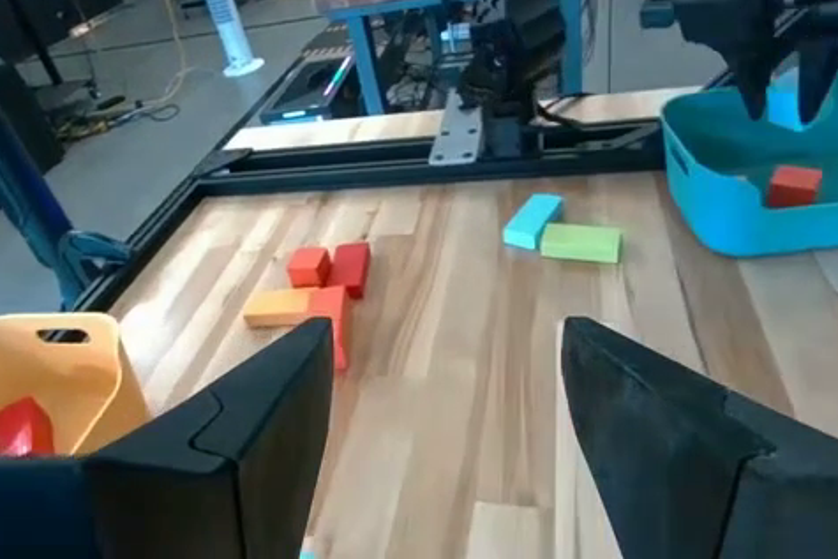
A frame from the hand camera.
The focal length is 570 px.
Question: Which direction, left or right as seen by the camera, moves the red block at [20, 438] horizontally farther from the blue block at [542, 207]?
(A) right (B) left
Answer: B

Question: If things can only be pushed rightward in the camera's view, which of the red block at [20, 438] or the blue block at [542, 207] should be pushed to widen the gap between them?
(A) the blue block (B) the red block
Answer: A

